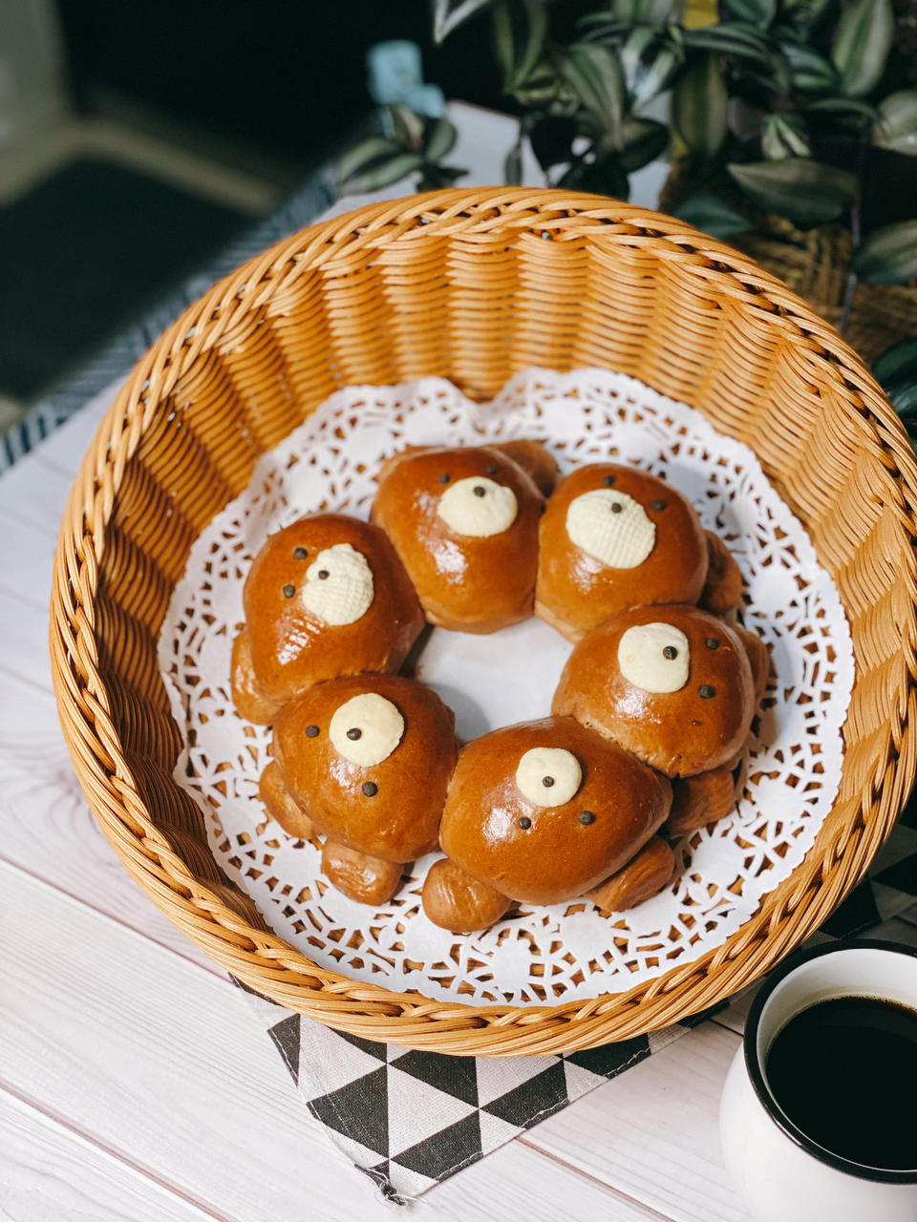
spatial distance the bear-shaped bread roll located at [541, 820] to the surface at [823, 650] = 13 centimetres
depth of the bear-shaped bread roll located at [541, 820] = 54 centimetres
depth reading for the white paper doily = 61 centimetres
the black and white triangle print cloth located at [432, 1098] distance to camera = 54 centimetres
depth to the surface at [616, 389] = 65 centimetres
